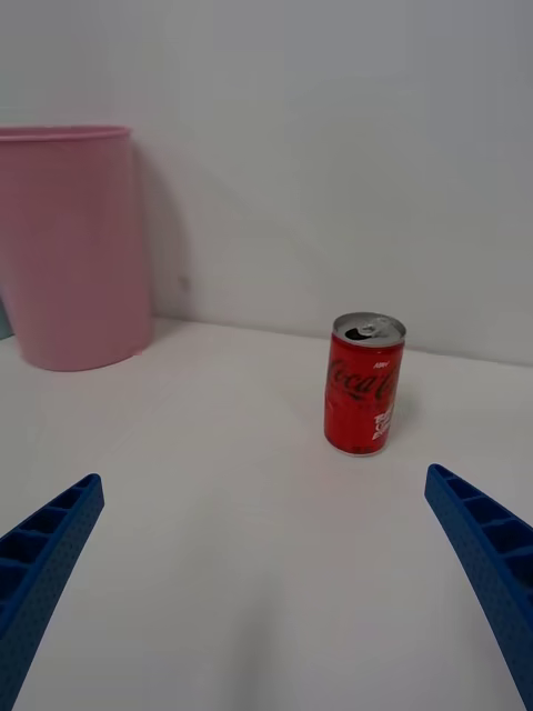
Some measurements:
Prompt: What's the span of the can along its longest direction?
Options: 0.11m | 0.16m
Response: 0.11m

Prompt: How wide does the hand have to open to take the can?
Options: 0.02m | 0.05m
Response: 0.05m

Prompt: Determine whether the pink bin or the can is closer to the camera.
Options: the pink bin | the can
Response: the can

